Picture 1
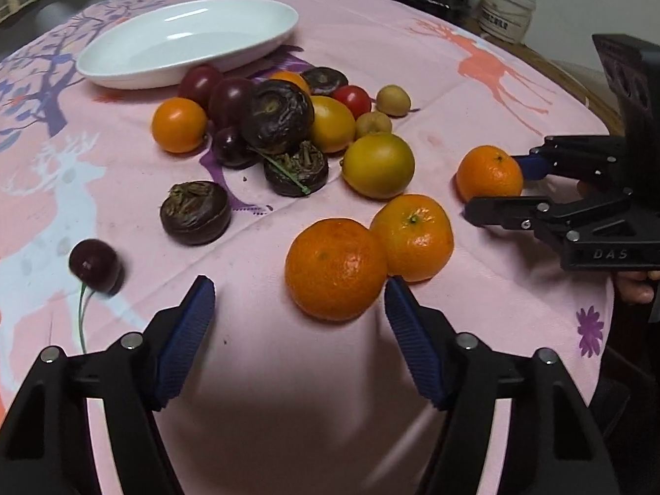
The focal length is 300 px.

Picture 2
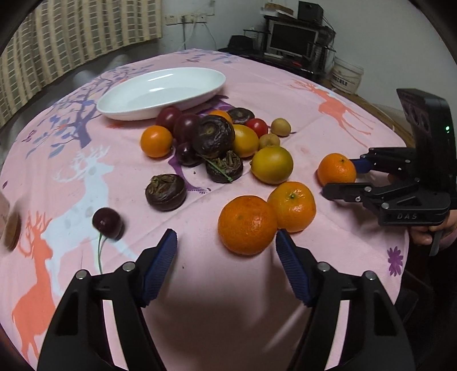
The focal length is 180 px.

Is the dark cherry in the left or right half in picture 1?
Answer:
left
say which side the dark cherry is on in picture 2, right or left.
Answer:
left
